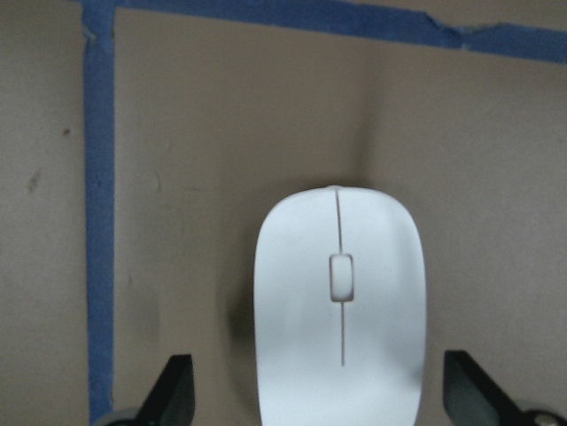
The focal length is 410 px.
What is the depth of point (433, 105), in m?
0.140
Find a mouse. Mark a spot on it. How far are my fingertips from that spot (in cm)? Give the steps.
Where the fingertips would meet: at (315, 361), depth ≈ 16.0 cm
Mouse: at (338, 311), depth ≈ 13.5 cm
Forward = object depth − fingertip depth = 13.5 − 16.0 = -2.5 cm
Right of the fingertips ≈ 0.6 cm
Down from the fingertips ≈ -2.5 cm
Straight-line distance = √(forward² + right² + down²) = √((-2.5)² + 0.6² + (-2.5)²) = 3.6 cm
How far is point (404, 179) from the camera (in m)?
0.147
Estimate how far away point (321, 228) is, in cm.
13.5
